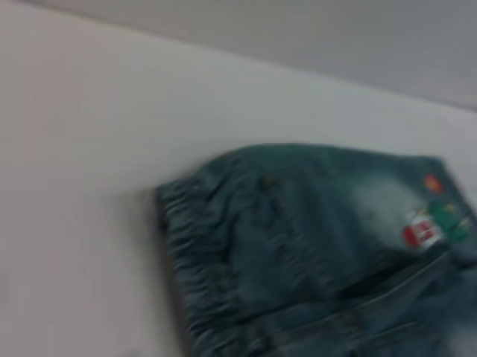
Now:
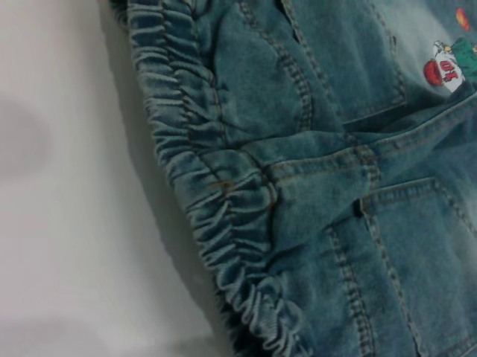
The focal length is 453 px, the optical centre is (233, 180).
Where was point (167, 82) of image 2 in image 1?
[194, 280]
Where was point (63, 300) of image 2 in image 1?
out of view
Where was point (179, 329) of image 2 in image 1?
out of view
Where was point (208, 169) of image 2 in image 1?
[225, 342]
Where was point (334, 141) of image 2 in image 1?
[323, 309]
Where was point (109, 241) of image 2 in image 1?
out of view
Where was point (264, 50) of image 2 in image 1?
[265, 242]
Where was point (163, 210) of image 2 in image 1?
out of view
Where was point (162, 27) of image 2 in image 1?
[192, 239]
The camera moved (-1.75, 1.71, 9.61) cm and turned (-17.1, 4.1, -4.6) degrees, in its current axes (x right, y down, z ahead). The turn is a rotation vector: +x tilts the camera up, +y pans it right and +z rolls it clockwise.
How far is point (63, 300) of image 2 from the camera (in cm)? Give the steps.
Match in image 1: out of view, so can't triangulate
Depth ≈ 17.4 cm
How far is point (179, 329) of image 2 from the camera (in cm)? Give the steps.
Match in image 1: out of view, so can't triangulate
Depth ≈ 19.8 cm
